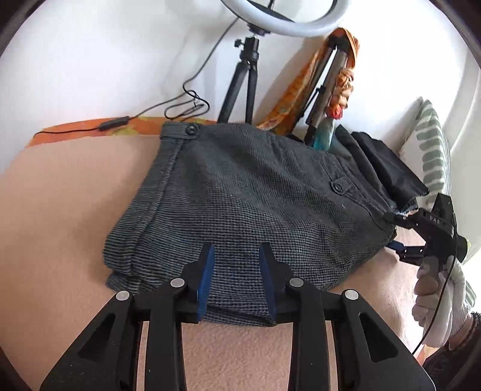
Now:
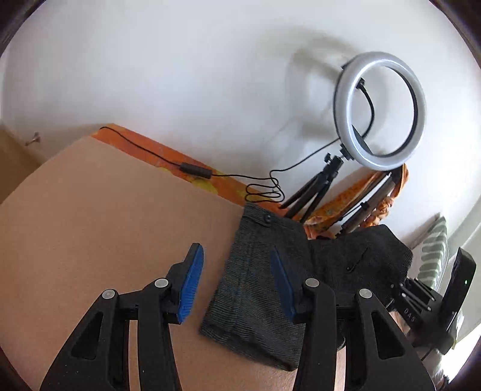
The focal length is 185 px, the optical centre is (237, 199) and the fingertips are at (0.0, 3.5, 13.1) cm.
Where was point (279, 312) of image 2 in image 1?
[224, 237]
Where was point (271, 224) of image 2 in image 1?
[198, 135]
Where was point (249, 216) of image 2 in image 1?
[167, 134]
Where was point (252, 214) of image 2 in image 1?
[171, 131]
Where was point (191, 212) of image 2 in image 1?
[107, 159]
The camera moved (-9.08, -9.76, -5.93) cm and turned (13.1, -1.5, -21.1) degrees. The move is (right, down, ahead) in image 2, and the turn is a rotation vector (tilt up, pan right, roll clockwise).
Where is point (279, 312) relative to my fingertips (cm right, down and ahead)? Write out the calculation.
Same point in image 1: (224, 237)
Lens distortion: too large to triangulate
Depth by eye: about 22.2 cm
Right of the camera: about 6.0 cm
Down from the camera: about 16.0 cm
From the fingertips = (right, down, depth) - fingertips = (6.0, 16.0, 22.2) - (0.0, 3.5, 13.1) = (6.0, 12.5, 9.1) cm
Between the fingers? no
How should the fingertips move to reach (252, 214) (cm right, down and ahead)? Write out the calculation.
Same point in image 1: (171, 131)
Lens distortion: too large to triangulate
Depth by eye: about 33.7 cm
Right of the camera = (x - centre x) * depth / focal length = (252 - 237) * 33.7 / 185 = 2.7 cm
Down from the camera = (y - centre y) * depth / focal length = (214 - 199) * 33.7 / 185 = 2.7 cm
From the fingertips = (right, down, depth) - fingertips = (2.7, 2.7, 33.7) - (0.0, 3.5, 13.1) = (2.7, -0.8, 20.6) cm
Between the fingers? no
